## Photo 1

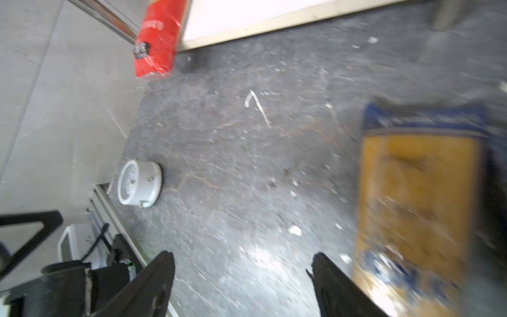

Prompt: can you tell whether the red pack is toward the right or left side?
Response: Left.

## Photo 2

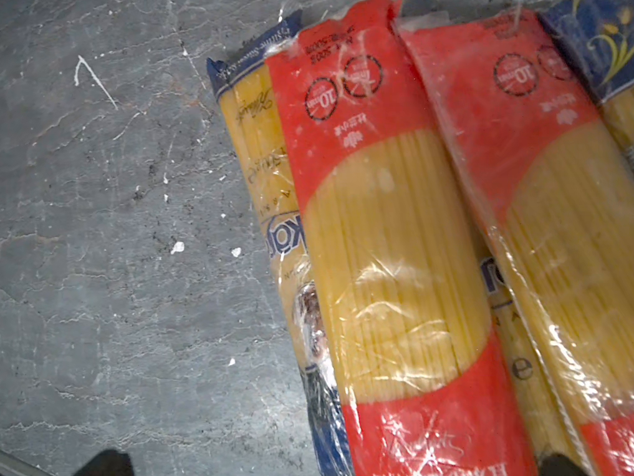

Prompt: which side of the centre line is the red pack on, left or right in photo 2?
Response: Right.

